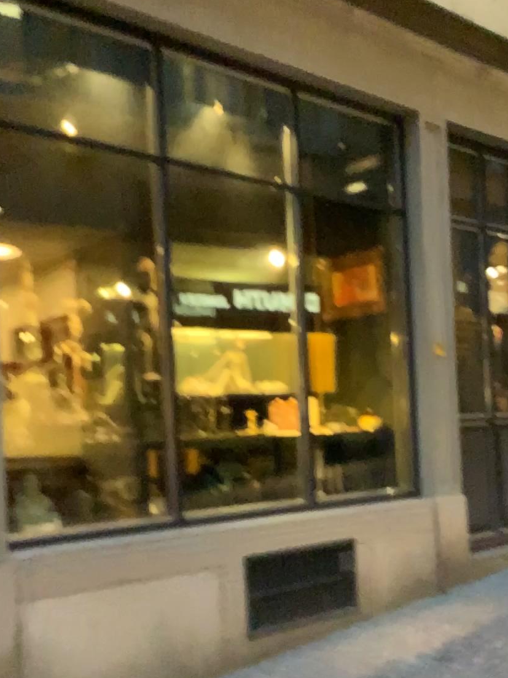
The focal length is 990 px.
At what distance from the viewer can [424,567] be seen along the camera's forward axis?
4.82 m

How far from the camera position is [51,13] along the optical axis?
3712mm

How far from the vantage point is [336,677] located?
148 inches

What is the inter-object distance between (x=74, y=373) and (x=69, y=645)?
1225 mm

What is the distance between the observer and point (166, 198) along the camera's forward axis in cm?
405

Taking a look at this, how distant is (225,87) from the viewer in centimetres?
446

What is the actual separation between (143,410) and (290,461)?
2.69 feet

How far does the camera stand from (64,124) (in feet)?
14.0

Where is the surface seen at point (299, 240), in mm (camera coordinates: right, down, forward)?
(210, -454, 4587)

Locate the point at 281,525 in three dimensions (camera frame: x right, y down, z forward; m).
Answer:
(0.12, 0.80, 4.18)

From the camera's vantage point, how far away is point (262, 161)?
4.48 m

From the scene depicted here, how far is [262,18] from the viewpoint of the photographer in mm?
4387

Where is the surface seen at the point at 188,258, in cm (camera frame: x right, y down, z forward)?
(-27, -33, 409)

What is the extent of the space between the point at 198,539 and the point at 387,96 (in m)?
2.52

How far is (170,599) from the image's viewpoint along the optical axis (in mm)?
3717
